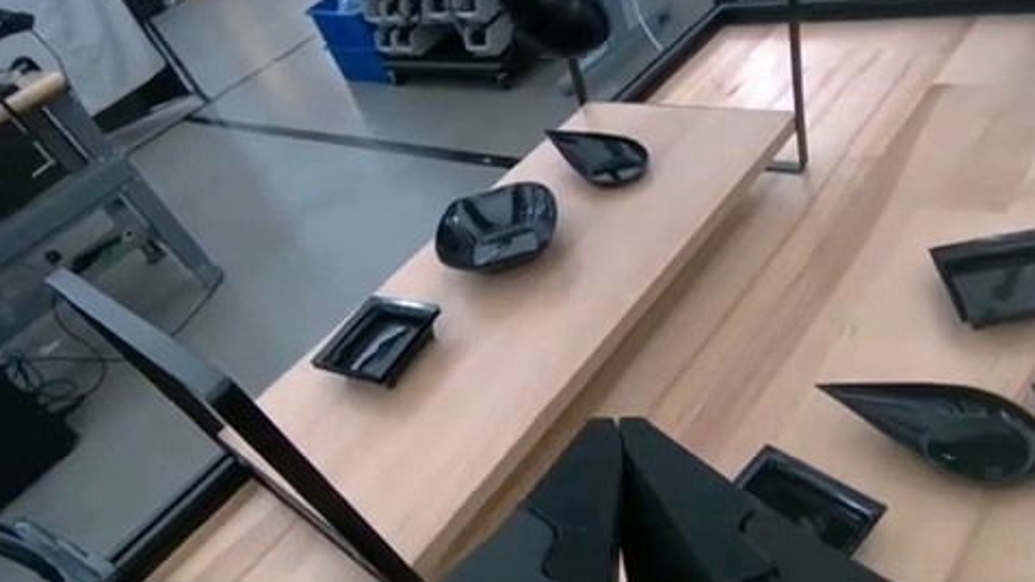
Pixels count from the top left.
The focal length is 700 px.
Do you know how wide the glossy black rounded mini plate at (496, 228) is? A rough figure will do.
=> Edge to edge, the glossy black rounded mini plate at (496, 228) spans 0.09 m.
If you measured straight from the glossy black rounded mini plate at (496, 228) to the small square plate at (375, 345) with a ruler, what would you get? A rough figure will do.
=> Going straight from the glossy black rounded mini plate at (496, 228) to the small square plate at (375, 345) covers 0.12 m.
